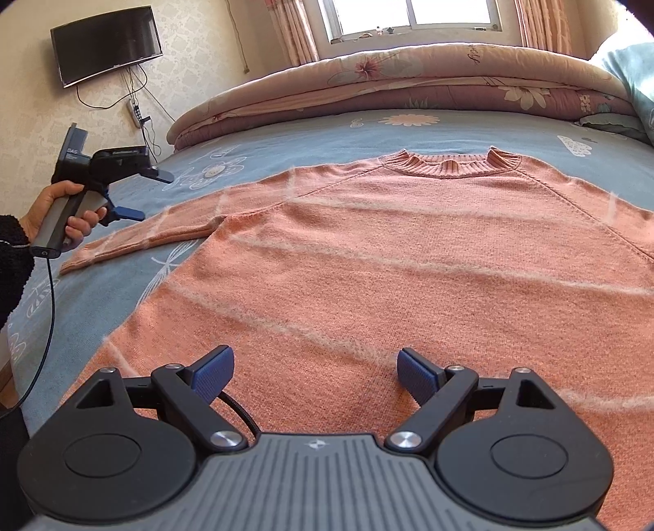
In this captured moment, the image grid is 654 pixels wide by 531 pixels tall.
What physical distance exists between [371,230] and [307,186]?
153 millimetres

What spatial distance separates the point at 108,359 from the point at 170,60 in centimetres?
227.4

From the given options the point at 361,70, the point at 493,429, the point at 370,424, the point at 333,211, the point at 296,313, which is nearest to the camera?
the point at 493,429

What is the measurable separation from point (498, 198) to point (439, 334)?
195 mm

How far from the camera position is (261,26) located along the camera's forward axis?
2006 mm

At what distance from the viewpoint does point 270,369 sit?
6.94 inches

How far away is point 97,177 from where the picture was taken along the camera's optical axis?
305 mm

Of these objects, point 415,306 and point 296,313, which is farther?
point 296,313

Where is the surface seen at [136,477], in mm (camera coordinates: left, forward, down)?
(33, 40, 36)

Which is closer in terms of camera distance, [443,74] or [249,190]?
[249,190]

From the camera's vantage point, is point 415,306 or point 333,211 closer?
point 415,306

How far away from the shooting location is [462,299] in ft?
0.603

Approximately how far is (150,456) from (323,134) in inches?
28.28

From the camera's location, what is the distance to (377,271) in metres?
0.227

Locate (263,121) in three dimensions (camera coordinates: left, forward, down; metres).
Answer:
(0.201, 1.024, -0.596)

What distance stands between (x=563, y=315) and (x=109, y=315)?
0.409m

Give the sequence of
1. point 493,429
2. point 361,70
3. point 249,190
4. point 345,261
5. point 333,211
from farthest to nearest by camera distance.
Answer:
point 361,70
point 249,190
point 333,211
point 345,261
point 493,429

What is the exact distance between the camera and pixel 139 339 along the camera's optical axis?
226mm

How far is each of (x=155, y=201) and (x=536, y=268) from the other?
0.674 m

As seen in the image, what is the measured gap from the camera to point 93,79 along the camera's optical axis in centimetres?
113.8

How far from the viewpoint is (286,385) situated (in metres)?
0.164

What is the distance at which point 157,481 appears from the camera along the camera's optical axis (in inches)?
1.60

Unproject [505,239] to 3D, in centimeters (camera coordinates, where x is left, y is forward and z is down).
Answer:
(-15.7, 21.7, -3.5)
